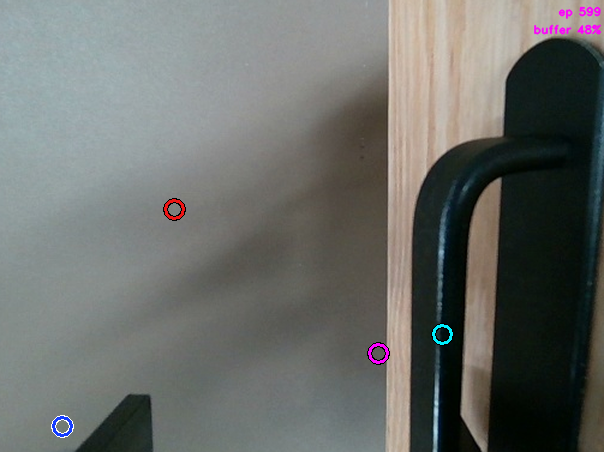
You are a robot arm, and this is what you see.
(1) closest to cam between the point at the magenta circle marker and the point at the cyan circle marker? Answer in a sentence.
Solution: Checking the point at the magenta circle marker against the point at the cyan circle marker, the one with less depth is the point at the cyan circle marker.
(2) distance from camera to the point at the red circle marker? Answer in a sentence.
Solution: The point at the red circle marker lies at roughly 12.7 in from the camera.
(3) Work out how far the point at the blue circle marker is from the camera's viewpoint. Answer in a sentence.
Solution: The camera is separated from the point at the blue circle marker by 13.1 in.
